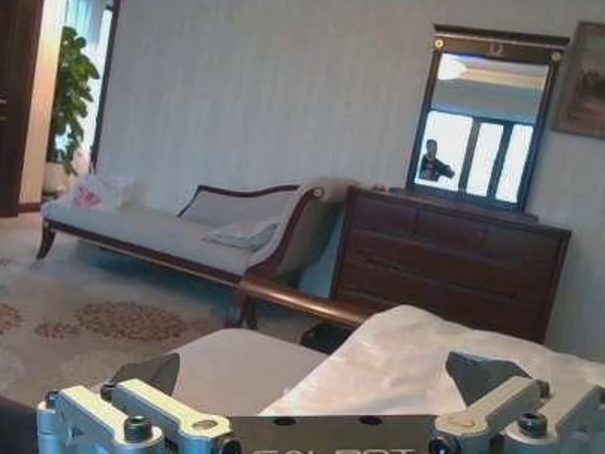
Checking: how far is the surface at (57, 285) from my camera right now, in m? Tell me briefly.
Maybe 4.33 metres.
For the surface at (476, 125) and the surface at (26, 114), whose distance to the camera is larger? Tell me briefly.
The surface at (26, 114) is the farther one.
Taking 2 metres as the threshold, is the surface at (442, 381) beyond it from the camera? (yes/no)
no
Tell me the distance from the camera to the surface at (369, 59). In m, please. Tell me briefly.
It's roughly 4.85 metres from the lens.
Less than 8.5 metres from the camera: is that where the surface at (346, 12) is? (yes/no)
yes
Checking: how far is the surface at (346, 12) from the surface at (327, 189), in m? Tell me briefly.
Roughly 1.62 metres in a straight line.
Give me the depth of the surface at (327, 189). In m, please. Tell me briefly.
Depth: 4.27 metres.
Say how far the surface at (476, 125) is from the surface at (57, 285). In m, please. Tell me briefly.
The distance is about 3.41 metres.
